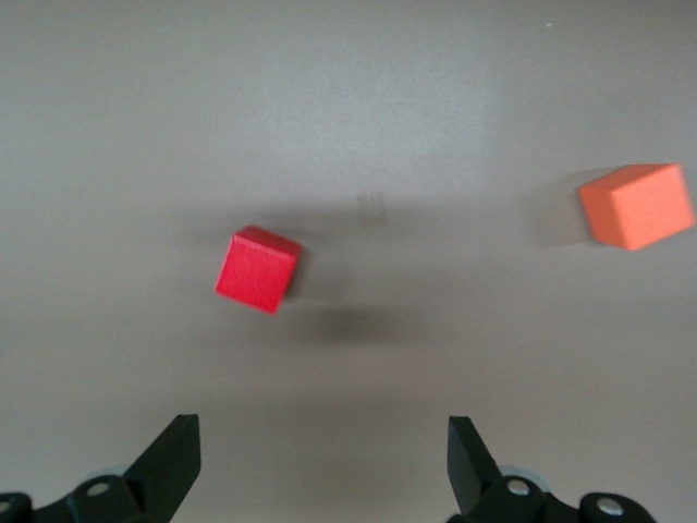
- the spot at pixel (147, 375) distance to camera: 38.3 cm
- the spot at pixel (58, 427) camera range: 39.4 cm
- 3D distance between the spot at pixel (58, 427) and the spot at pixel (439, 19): 49.0 cm
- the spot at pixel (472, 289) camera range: 36.7 cm
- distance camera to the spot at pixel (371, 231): 35.7 cm
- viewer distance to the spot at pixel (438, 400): 38.9 cm
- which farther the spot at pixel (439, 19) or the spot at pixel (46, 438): the spot at pixel (46, 438)
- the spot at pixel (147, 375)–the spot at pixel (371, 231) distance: 24.2 cm
